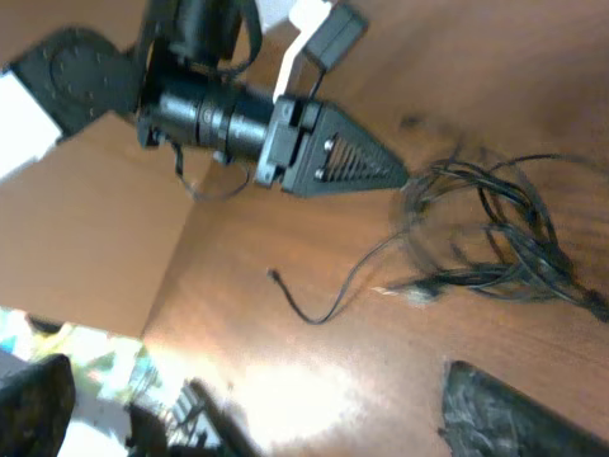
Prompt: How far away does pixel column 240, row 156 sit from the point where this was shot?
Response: 31.2 cm.

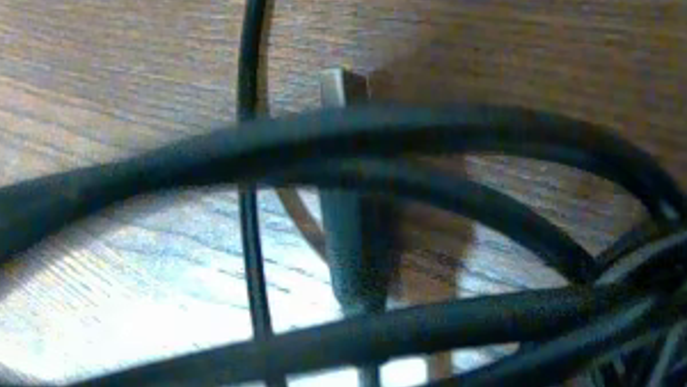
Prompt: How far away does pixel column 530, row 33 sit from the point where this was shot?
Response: 11.1 cm.

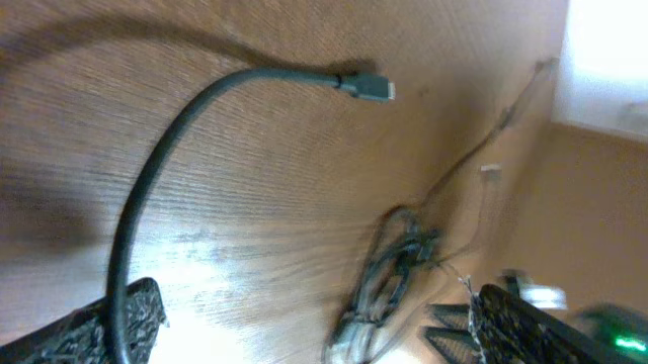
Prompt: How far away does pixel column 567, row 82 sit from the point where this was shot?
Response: 67.3 cm.

